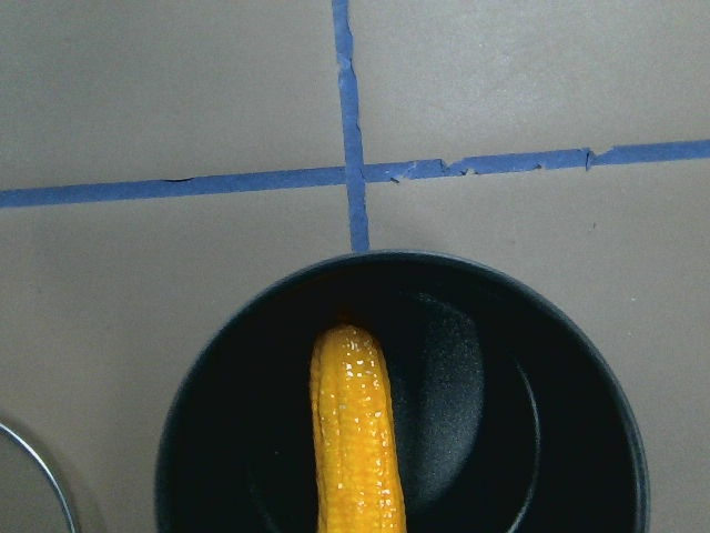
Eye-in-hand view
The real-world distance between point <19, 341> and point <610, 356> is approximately 315 mm.
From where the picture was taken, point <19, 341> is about 276 mm away.
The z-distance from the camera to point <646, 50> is 279 mm.
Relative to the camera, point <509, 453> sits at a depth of 263 mm.
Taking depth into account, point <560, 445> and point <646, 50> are 215 mm apart.
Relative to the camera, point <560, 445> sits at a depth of 251 mm.
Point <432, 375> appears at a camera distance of 267 mm.
